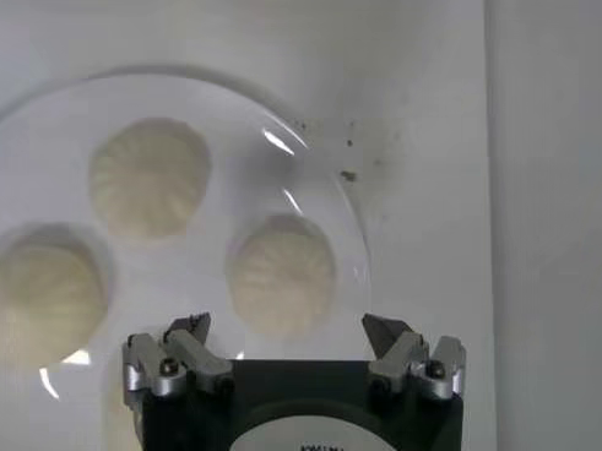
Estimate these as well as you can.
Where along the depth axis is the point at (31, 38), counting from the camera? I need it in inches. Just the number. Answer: 11
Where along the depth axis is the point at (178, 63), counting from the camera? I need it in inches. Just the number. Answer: 12
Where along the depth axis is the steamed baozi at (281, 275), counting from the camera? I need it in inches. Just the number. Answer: 13
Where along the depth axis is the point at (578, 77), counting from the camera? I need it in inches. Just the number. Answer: 16
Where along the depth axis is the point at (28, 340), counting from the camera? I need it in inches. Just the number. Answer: 10
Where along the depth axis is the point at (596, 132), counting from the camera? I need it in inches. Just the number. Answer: 16
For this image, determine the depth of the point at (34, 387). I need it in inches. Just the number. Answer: 10
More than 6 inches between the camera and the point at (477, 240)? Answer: yes
